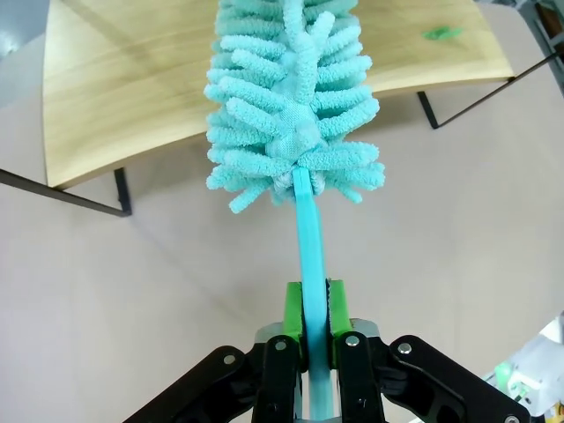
Question: If I'm looking through this camera, how far away is the teal duster at (295, 106)? No need to be exact.
Answer: 0.12 m

Question: If I'm looking through this camera, how far away is the point at (266, 320)? No need to be exact.
Answer: 0.34 m

Question: Figure out whether the point at (180, 374) or the point at (515, 325) is nearer the camera.
Answer: the point at (180, 374)

Question: Camera-to-point at (72, 263) range? No need to be exact.
Answer: 0.31 m

Question: If I'm looking through this camera, how far away is the point at (188, 285)? No need to be exact.
Answer: 0.33 m

Question: What's the depth to the point at (146, 315)? No need to be exact.
Answer: 0.32 m

